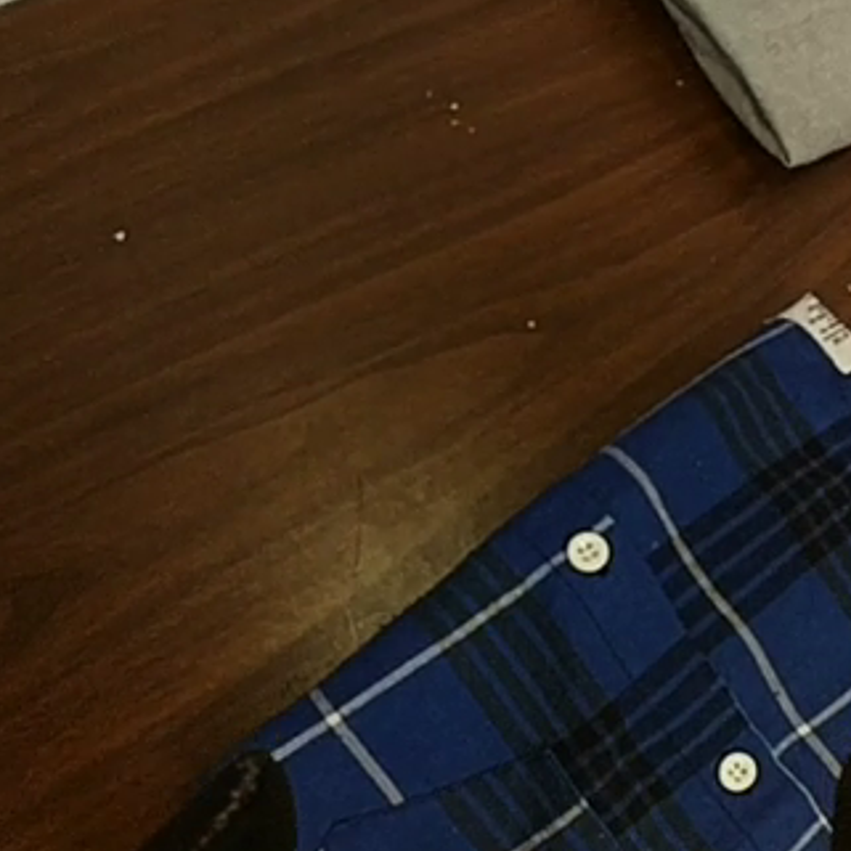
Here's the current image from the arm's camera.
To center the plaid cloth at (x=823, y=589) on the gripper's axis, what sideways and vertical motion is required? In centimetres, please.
It's 8.9cm right and 10.5cm down.
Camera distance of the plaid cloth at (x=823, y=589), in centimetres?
It's roughly 28.4cm from the lens.
